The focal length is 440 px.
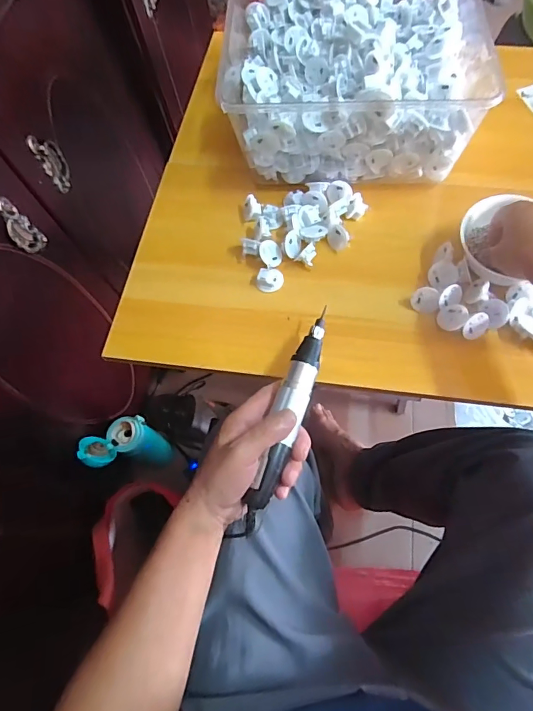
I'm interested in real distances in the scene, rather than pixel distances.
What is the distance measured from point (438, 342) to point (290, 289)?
7.12 inches

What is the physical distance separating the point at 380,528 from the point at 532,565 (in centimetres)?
44.2

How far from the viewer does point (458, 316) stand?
0.473 metres

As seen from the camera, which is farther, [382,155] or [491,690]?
[382,155]

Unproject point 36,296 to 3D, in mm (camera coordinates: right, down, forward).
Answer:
(-307, -80, 613)

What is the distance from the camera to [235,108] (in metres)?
0.460

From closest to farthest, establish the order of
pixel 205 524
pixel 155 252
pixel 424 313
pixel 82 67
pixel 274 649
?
pixel 205 524, pixel 274 649, pixel 424 313, pixel 155 252, pixel 82 67

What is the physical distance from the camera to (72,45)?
1.989 ft

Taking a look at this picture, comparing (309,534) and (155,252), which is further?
(155,252)

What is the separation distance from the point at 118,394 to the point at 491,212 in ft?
2.269

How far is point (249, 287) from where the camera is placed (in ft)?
1.751

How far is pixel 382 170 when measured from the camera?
54.2 centimetres

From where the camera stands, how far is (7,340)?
57.8 cm

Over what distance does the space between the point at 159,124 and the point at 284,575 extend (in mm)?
798

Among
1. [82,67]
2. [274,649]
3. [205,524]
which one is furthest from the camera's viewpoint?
[82,67]

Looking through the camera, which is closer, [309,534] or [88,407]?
[309,534]

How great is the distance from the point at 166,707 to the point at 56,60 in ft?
2.374

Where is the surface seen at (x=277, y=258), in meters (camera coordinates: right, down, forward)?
(0.014, -0.118, 0.531)

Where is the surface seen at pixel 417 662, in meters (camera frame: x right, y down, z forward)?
(0.156, 0.313, 0.457)

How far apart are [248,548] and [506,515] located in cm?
26.4

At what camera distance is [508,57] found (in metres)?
0.659

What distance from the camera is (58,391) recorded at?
2.275ft

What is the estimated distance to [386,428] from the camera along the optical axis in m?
0.933
